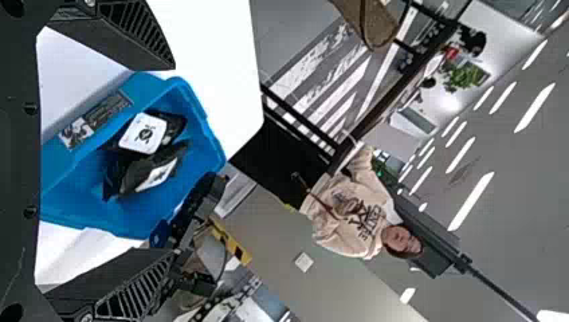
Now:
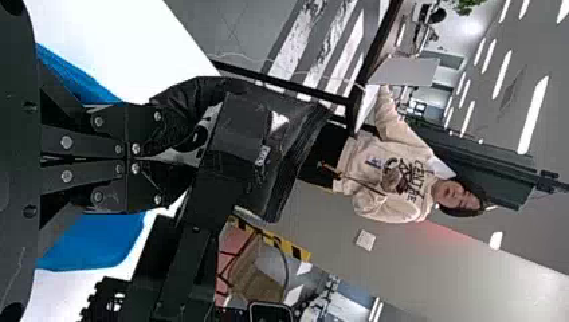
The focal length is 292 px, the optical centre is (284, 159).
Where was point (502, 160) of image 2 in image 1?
[435, 233]
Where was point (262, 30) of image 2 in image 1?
[283, 47]
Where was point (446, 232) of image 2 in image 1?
[372, 276]
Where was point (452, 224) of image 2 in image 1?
[378, 271]
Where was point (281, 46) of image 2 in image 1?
[293, 65]
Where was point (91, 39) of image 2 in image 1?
[203, 81]
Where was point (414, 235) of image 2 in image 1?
[345, 270]
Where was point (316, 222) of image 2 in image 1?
[266, 231]
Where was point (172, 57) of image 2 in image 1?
[240, 95]
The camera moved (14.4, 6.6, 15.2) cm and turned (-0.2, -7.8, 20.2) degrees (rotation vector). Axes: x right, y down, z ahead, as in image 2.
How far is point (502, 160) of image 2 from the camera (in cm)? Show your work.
In image 1: (435, 233)
Lens distortion: small
Corrected for the turn = (435, 233) rotated by (0.2, 7.8, -20.2) degrees = (507, 169)
Shift in y = 169 − 160 = 9 px, too small to triangulate
Estimated depth ≈ 153.6 cm
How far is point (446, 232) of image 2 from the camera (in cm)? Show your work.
In image 1: (372, 276)
Lens distortion: small
Corrected for the turn = (372, 276) rotated by (0.2, 7.8, -20.2) degrees = (455, 235)
Shift in x = 455 − 446 = 9 px, too small to triangulate
Estimated depth ≈ 206.5 cm
